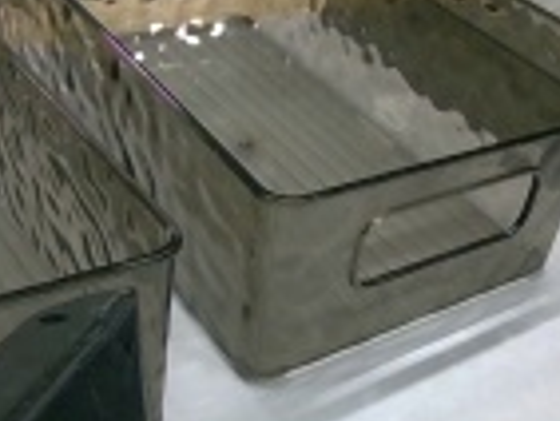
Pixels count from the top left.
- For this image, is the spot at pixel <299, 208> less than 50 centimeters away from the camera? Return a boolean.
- true
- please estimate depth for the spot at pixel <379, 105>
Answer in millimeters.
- Somewhere near 435 millimeters.
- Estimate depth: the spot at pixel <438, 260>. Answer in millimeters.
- Looks like 307 millimeters.
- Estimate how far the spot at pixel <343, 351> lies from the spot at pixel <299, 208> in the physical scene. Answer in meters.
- Roughly 0.078 meters.
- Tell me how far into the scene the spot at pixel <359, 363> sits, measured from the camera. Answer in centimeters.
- 30.2 centimeters.
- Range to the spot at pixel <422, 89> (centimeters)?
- Somewhere near 40.5 centimeters.
